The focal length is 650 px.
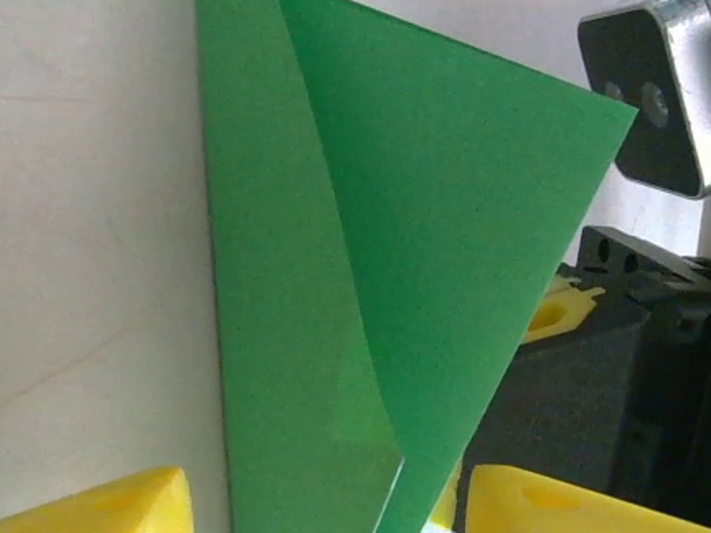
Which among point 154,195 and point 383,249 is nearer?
point 383,249

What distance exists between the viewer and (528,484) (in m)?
0.084

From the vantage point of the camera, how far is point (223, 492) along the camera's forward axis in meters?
0.144

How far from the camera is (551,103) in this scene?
0.288ft

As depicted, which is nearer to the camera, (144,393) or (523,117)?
(523,117)

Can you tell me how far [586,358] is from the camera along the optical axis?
0.128m

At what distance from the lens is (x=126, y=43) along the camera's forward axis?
4.33 inches

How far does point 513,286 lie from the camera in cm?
9.6

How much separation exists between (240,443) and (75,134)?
0.220 feet

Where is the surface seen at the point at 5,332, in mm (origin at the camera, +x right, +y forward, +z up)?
(-56, 100, -11)

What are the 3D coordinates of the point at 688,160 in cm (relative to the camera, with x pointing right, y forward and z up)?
(6.7, 13.4, 2.1)

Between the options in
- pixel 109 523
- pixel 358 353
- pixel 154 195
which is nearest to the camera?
pixel 109 523

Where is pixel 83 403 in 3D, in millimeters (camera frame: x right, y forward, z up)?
(-49, 113, -24)

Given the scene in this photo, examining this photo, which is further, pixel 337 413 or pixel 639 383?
pixel 639 383

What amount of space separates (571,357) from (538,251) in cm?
4.1

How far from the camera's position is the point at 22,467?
0.105 metres

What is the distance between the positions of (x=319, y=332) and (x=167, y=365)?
0.044 meters

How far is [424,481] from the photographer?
11.4 cm

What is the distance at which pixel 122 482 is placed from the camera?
8.4cm

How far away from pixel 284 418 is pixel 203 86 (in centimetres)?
6.3

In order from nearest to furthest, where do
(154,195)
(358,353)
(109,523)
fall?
(109,523) → (358,353) → (154,195)

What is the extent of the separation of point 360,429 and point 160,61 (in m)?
0.074

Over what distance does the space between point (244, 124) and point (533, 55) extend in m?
0.168
